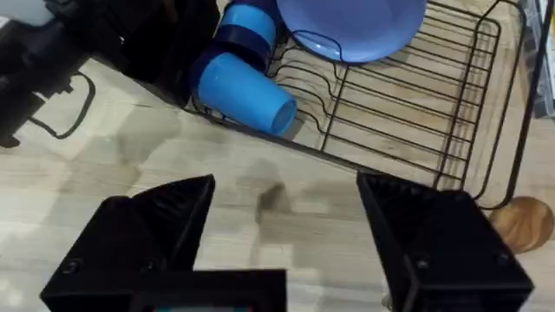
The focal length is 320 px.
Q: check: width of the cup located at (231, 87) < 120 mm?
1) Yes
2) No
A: 1
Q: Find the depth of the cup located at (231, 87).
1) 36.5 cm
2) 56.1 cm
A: 1
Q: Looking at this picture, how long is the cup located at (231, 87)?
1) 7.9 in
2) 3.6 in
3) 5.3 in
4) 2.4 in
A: 3
